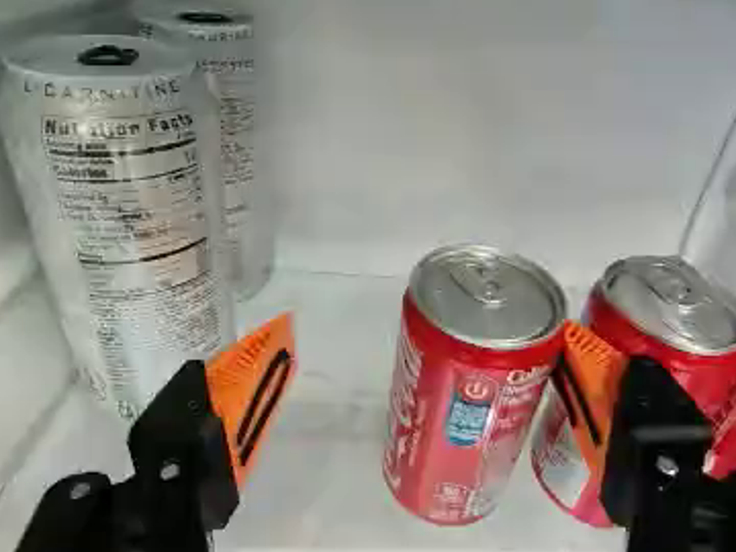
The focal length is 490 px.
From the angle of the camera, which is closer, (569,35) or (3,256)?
(3,256)

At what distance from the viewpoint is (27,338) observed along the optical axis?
0.215 metres

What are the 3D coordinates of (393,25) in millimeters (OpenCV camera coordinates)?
(14, -141, 266)

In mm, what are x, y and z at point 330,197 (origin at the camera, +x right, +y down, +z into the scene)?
(-24, -52, 326)

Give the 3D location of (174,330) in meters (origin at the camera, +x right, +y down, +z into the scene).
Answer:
(-0.077, 0.021, 0.209)

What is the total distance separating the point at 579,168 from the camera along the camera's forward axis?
0.309m

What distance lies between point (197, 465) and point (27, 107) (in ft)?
0.386

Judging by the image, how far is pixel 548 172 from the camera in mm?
311

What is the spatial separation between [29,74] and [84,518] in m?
0.124

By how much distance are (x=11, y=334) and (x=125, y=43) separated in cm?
12.0

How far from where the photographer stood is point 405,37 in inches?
10.61

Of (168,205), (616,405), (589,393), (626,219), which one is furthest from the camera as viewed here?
(626,219)

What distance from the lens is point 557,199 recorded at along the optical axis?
0.321 metres

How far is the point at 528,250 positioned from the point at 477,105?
0.376ft

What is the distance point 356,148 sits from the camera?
308 mm

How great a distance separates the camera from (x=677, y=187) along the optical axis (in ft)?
1.024

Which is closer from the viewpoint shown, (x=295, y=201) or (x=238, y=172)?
(x=238, y=172)

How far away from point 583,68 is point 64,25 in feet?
0.862

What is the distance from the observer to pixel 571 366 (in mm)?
151

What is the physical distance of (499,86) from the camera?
28.1 cm

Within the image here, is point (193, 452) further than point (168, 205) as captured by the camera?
No

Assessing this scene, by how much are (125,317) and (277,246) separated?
0.155 metres

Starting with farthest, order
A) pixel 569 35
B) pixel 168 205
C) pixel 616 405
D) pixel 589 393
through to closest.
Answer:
pixel 569 35, pixel 168 205, pixel 589 393, pixel 616 405
